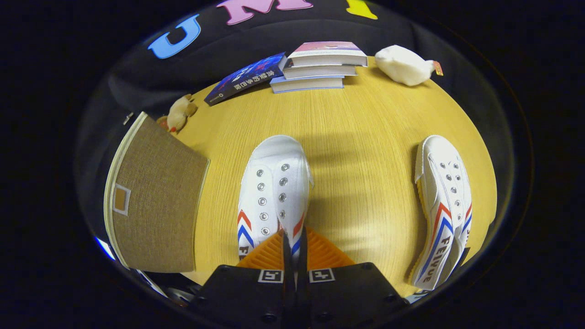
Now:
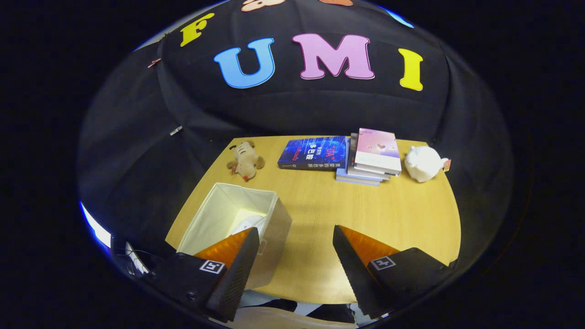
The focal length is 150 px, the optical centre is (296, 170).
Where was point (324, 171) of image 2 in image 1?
[259, 90]
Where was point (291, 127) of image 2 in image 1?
[229, 68]
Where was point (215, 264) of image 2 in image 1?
on the gripper
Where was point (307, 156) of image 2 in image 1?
[234, 79]
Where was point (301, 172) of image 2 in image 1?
[232, 100]
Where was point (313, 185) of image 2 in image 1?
[243, 109]
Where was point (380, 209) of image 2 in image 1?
[353, 116]
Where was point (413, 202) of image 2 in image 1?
[410, 107]
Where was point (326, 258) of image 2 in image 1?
hidden
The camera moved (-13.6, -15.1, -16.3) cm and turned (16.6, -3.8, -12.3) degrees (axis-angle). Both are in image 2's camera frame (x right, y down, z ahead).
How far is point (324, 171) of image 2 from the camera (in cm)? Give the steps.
Same point in image 1: (259, 90)
Lens distortion: too large to triangulate
Depth by eye: about 56.9 cm
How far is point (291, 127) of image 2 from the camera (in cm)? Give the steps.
Same point in image 1: (229, 68)
Lens distortion: too large to triangulate
Depth by eye: about 79.1 cm
